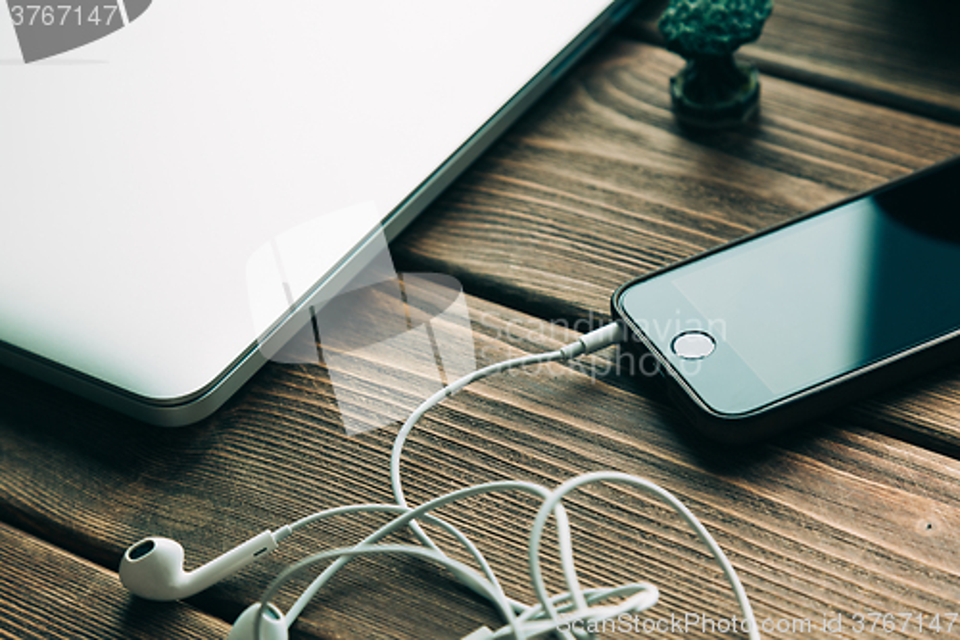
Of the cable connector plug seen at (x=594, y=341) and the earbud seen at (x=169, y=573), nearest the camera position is the earbud.
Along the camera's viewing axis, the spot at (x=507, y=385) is 28.1 cm out.
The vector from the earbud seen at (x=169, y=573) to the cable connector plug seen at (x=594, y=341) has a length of 11.4 cm.
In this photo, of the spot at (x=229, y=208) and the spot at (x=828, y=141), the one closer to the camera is the spot at (x=229, y=208).
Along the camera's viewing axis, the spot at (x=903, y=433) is 26.3 cm out.
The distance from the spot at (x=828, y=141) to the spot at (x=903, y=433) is 10.1 cm.
